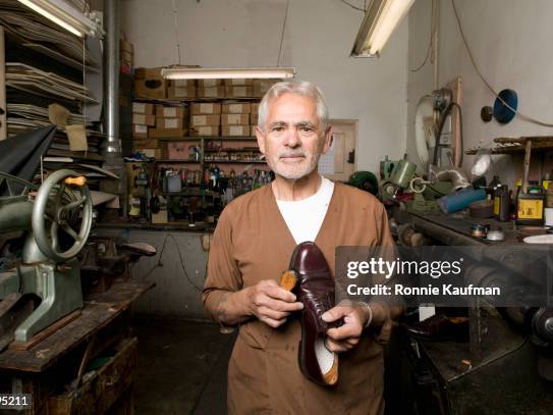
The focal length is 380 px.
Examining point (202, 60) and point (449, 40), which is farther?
point (202, 60)

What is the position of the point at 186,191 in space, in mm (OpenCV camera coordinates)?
(-1089, -198, 4679)

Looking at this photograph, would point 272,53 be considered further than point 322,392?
Yes

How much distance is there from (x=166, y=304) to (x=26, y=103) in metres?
2.32

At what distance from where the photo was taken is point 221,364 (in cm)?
337

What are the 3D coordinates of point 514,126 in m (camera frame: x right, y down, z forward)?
(1.73, -0.58, 2.78)

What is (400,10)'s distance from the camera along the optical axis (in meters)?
2.31

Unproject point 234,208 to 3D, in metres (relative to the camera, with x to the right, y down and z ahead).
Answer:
(-0.13, 0.00, 1.22)

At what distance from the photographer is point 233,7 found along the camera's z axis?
591 cm

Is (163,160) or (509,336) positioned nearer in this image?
(509,336)

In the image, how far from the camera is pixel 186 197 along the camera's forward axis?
15.5 feet

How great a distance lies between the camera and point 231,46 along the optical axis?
591 centimetres

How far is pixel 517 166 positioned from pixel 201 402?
283 centimetres

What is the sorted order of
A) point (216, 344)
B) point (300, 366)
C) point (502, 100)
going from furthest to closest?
point (216, 344)
point (502, 100)
point (300, 366)

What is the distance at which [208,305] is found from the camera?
1174 millimetres

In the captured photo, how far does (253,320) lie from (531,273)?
34.0 inches

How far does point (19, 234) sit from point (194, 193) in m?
2.74

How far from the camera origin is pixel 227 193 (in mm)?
4973

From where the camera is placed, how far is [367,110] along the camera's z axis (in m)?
5.86

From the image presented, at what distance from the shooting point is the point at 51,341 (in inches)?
55.8

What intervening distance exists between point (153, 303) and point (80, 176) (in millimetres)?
2841

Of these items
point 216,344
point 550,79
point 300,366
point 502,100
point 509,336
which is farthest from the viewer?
point 216,344

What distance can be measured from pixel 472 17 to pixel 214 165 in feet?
12.2
